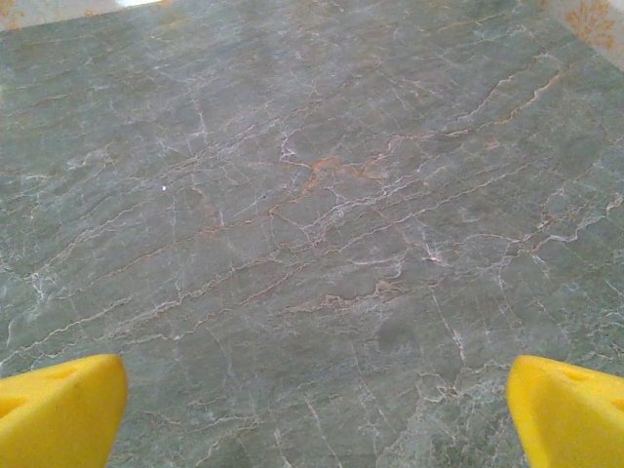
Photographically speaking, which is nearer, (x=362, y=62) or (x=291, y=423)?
(x=291, y=423)

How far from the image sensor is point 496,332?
15.1 cm

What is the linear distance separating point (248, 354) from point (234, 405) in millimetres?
19

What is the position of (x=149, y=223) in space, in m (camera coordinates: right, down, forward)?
(-0.087, -0.004, 0.199)

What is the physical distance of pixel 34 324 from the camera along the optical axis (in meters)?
0.170

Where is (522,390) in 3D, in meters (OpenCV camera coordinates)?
(0.048, 0.037, 0.088)

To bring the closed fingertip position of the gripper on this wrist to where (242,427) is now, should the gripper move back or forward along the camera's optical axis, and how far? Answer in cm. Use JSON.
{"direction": "forward", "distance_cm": 4.5}

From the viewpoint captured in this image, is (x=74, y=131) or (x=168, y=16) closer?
(x=74, y=131)

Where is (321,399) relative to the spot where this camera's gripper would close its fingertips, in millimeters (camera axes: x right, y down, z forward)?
(2, 28, 48)

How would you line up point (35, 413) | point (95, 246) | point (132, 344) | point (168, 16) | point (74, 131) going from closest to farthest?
point (35, 413) < point (132, 344) < point (95, 246) < point (74, 131) < point (168, 16)

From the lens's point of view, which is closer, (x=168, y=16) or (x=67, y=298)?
(x=67, y=298)

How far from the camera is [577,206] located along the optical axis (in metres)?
0.184

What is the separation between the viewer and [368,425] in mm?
135

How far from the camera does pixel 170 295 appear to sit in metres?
0.173

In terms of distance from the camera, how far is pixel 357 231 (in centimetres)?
18.6

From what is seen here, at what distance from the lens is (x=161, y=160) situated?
0.748ft

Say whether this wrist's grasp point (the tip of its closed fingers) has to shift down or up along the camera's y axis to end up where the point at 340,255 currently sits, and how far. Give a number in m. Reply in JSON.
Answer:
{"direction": "up", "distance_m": 0.023}

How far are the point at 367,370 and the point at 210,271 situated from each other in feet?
0.276

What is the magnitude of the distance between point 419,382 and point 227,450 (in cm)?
7.4

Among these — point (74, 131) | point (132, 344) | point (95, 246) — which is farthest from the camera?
point (74, 131)

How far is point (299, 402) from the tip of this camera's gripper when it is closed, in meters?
0.057

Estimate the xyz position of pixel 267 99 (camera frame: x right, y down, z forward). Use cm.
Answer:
(-3.2, -8.8, 25.5)

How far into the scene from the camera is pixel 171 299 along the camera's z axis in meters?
0.172

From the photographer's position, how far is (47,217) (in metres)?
0.208

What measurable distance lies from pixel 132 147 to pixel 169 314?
0.124 metres

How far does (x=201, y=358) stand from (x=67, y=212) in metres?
0.123

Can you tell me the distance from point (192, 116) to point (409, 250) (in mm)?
168
